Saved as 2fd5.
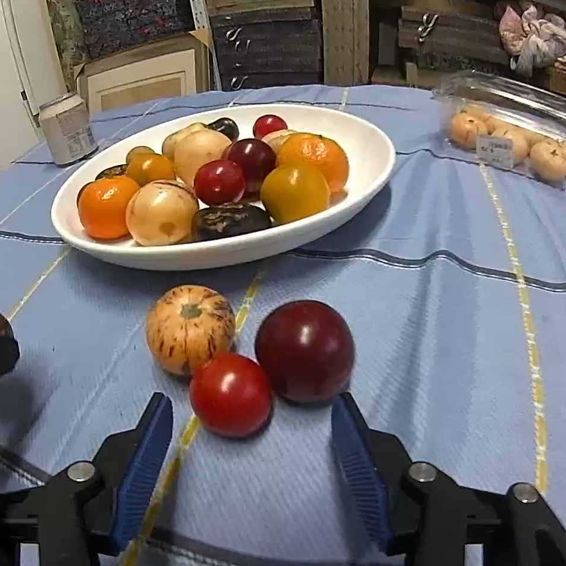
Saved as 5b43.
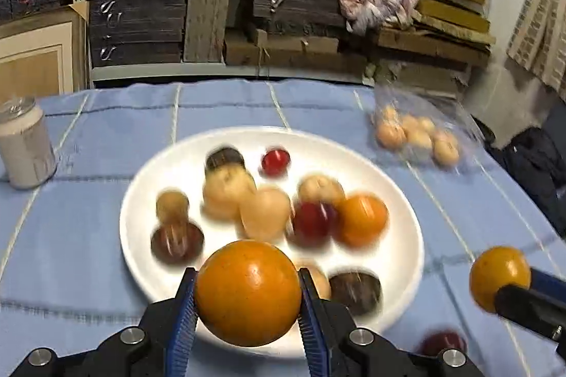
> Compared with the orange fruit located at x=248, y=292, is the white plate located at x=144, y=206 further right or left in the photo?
left
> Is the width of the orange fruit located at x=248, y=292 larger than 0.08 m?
no
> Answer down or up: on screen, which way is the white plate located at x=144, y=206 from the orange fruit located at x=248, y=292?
up
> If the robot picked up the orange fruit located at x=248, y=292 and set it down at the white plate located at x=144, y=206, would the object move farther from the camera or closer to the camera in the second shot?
farther
